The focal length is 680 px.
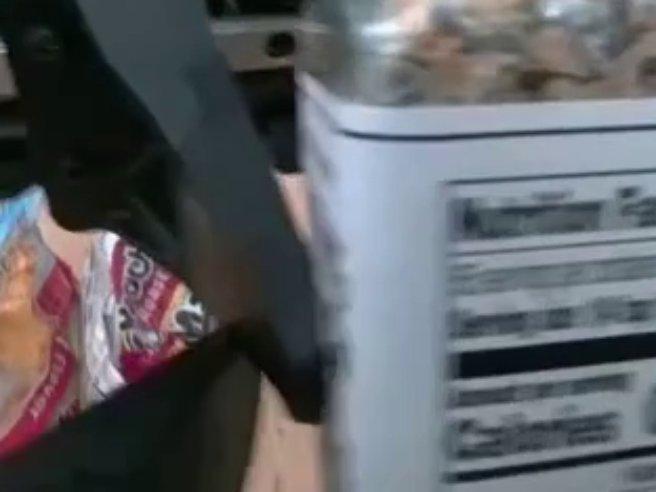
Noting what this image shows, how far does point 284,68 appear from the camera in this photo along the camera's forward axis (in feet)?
0.471

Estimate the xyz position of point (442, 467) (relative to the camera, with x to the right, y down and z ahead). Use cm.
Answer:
(1.1, 2.1, 6.5)

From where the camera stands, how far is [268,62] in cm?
13.9

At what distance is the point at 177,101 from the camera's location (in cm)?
9.4

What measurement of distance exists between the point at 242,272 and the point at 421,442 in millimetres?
31

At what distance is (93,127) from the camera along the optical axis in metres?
0.118

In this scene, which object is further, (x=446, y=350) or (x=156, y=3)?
(x=156, y=3)

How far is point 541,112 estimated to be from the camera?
5.5 cm

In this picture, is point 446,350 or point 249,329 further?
point 249,329

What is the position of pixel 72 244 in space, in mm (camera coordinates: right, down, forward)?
(-105, -1, 286)

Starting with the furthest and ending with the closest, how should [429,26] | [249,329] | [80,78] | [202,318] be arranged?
[202,318] > [80,78] > [249,329] > [429,26]

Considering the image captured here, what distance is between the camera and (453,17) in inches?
2.12

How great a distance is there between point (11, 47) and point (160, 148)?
1.30 inches

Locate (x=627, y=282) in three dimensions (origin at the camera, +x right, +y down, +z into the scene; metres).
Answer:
(0.027, 0.003, 0.059)

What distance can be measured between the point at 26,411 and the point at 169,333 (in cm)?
5.2

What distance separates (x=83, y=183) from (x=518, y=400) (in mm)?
93

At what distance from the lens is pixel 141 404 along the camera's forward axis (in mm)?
75

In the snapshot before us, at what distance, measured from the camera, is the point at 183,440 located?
7.4 centimetres

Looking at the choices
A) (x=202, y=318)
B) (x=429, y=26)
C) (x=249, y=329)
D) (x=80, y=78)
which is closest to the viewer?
(x=429, y=26)

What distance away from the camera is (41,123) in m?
0.117

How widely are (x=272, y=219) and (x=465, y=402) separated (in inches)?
1.35

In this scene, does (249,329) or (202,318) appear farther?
(202,318)
